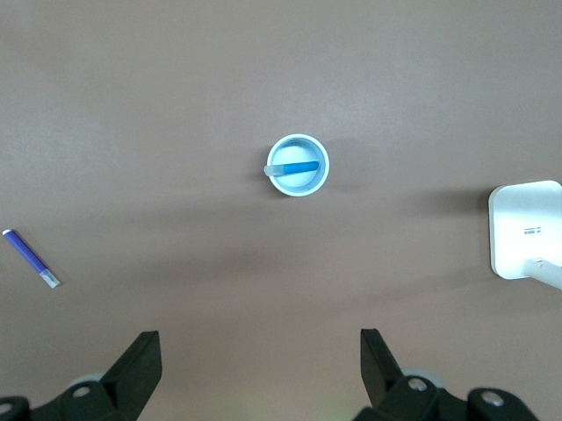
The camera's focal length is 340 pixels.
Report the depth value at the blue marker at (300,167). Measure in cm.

54.9 centimeters

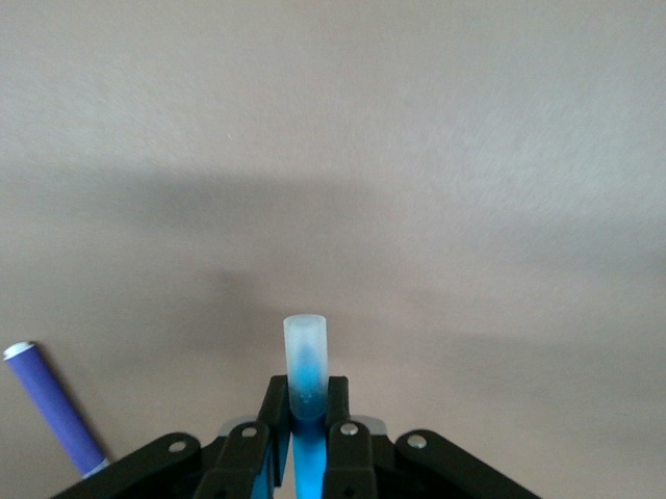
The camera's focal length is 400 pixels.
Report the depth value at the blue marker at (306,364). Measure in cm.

14.1 centimeters

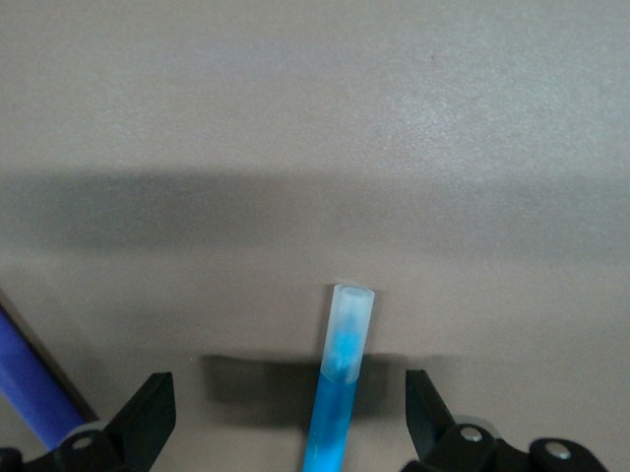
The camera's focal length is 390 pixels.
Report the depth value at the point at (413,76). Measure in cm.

13.9 centimeters

